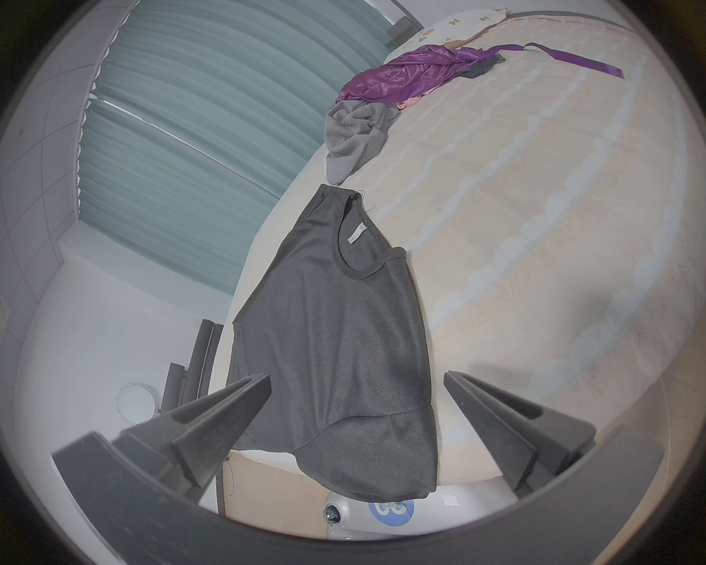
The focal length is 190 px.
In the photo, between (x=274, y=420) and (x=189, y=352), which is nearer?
(x=274, y=420)

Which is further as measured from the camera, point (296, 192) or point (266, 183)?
point (266, 183)

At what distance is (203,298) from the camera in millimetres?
2138

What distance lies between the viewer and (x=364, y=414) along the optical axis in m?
0.136

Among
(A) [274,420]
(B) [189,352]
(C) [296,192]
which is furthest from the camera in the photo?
(B) [189,352]

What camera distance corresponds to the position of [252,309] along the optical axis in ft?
1.683

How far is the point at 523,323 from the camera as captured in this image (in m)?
0.090

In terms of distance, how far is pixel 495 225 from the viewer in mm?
123

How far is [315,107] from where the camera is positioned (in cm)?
109.7

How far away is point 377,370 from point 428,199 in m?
0.178

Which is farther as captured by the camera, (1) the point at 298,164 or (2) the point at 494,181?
(1) the point at 298,164

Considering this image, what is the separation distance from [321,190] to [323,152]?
1.928 ft

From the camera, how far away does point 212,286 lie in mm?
2285

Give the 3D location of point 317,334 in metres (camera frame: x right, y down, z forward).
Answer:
(-0.043, 0.065, 0.231)

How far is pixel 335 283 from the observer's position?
0.248 meters

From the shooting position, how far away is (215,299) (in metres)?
2.267

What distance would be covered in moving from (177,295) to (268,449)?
267.4 centimetres

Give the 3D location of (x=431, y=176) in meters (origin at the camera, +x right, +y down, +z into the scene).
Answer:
(0.093, -0.124, 0.197)

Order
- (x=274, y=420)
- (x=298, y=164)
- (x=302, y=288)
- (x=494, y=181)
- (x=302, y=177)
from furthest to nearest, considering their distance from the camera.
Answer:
(x=298, y=164) > (x=302, y=177) > (x=302, y=288) > (x=274, y=420) > (x=494, y=181)

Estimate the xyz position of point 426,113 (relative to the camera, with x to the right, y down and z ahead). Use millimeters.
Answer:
(136, -309, 264)

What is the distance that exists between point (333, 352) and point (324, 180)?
0.507 meters

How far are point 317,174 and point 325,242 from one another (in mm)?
485

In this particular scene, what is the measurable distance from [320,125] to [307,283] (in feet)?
4.964
